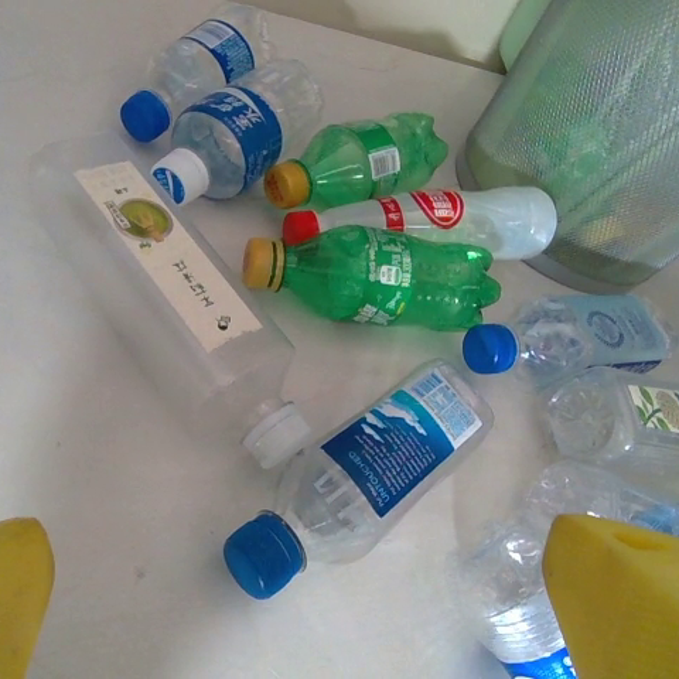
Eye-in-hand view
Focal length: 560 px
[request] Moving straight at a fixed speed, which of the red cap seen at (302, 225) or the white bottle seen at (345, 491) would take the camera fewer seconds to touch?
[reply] the white bottle
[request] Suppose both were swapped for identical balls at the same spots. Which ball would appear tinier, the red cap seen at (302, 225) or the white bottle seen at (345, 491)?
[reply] the red cap
